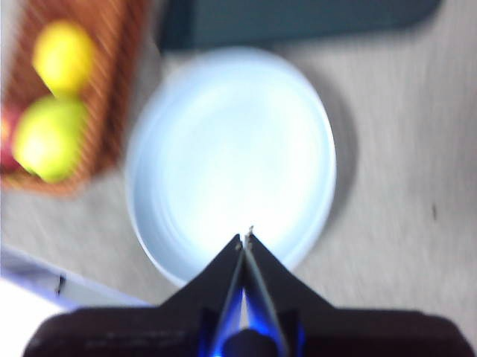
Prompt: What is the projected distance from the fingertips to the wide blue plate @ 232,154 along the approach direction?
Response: It's 18.1 cm.

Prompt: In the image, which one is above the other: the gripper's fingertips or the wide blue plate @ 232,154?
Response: The wide blue plate @ 232,154 appears above the gripper's fingertips in the image.

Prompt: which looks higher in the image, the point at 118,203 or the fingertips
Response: The point at 118,203 is higher in the image.

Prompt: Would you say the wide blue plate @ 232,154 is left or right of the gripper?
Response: Left, I think.

